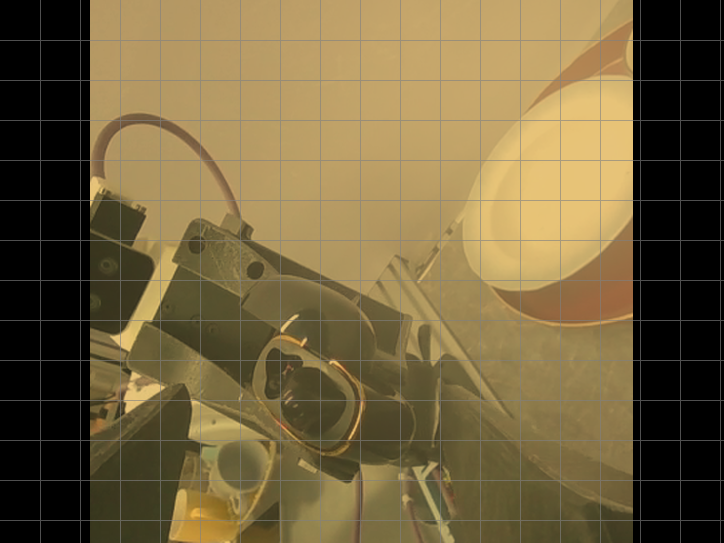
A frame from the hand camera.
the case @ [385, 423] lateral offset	0.02 meters to the right
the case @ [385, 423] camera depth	0.13 meters
